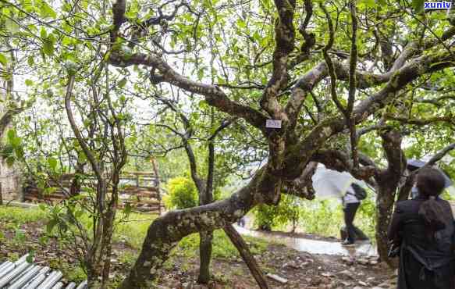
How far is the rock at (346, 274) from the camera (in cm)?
651.2
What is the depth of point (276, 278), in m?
6.05
